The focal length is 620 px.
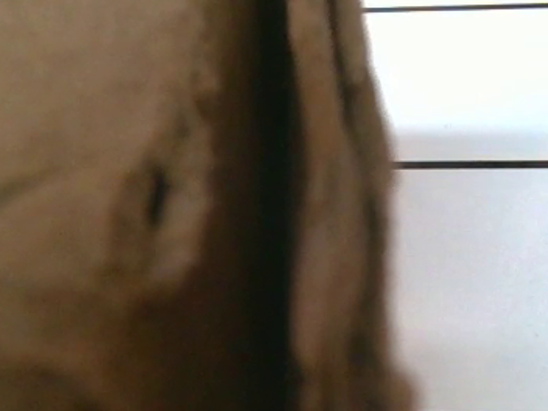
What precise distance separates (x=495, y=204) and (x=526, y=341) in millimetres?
55

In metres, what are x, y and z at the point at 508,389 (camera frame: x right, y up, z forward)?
(0.069, -0.054, 0.176)

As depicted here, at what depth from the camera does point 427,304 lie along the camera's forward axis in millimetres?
197

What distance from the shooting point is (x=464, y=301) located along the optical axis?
197 millimetres

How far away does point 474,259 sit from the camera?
20.7 cm

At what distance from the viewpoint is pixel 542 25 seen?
0.284m

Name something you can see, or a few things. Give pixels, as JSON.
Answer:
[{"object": "cardboard box", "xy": [11, 284]}]

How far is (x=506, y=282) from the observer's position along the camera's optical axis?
200 mm

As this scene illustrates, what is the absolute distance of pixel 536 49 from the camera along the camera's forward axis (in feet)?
0.901

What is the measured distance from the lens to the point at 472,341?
18.7 cm

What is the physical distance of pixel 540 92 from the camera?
25.7 centimetres

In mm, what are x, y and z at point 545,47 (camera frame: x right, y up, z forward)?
(118, 68, 275)
